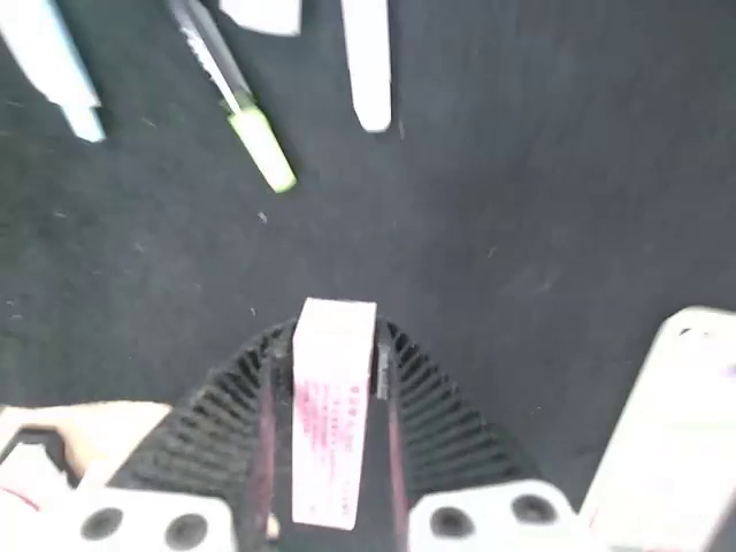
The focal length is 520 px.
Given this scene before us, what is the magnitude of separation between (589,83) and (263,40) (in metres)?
0.116

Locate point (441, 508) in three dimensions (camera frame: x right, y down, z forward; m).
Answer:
(0.012, 0.035, 0.077)

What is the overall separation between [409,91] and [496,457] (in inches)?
5.30

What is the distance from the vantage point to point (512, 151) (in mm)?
195

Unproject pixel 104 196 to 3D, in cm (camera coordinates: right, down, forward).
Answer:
(-9.2, -2.6, 18.7)

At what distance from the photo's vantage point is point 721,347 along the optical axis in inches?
9.59

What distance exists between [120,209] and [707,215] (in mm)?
229

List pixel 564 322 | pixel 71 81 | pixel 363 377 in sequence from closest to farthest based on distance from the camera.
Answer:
pixel 363 377 → pixel 71 81 → pixel 564 322

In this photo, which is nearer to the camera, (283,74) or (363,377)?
(363,377)

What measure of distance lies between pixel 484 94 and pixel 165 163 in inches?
4.58

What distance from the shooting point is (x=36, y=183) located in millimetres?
185

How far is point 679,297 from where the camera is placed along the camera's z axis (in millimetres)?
225

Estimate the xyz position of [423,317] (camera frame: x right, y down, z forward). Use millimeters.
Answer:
(26, 20, 216)

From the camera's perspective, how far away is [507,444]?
0.302ft

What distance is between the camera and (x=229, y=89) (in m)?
0.178

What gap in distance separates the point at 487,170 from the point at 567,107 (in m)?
0.036

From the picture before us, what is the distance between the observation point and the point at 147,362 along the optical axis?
211mm

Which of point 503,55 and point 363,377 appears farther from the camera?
point 503,55

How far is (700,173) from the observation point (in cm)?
20.6

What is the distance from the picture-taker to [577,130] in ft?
0.639

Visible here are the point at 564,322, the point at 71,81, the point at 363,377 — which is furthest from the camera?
the point at 564,322

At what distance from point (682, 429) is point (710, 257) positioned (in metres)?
0.095
